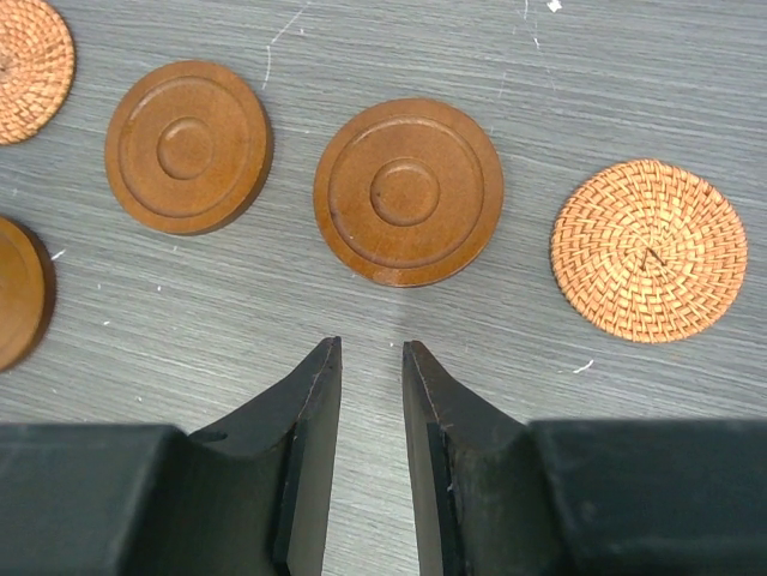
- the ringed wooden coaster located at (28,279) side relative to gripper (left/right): left
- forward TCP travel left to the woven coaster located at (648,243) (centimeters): 10
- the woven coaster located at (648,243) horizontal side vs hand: right
